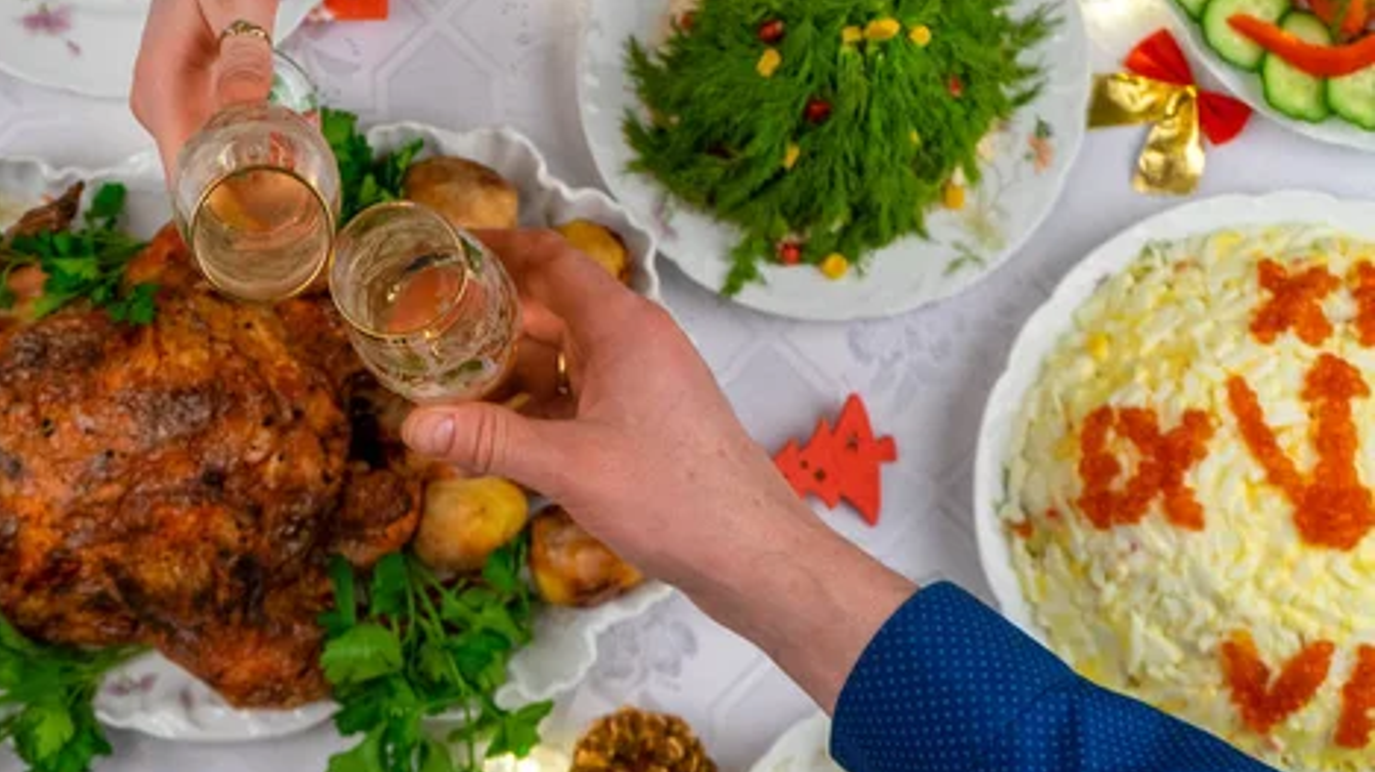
Query: which of the white plate seen at (148, 682) and the champagne glass seen at (260, 195) does the camera see from farther away
Result: The white plate.
Query: Depth reading at the parsley sprig seen at (427, 685)?
Result: Depth: 0.847 metres.
Query: distance from camera to the spot at (756, 27)?
Result: 0.872 metres, roughly.
